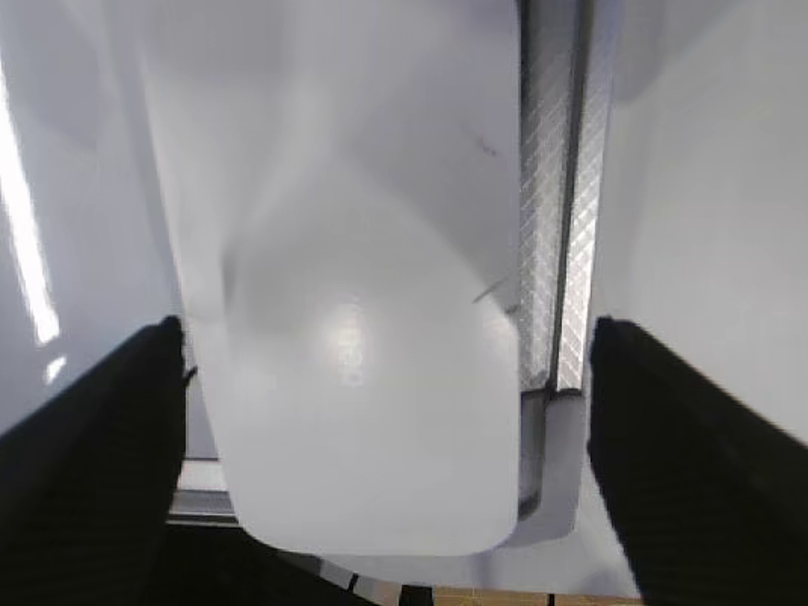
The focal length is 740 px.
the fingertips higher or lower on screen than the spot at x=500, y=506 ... higher
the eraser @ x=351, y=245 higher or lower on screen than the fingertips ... higher
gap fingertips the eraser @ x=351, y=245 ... 2cm
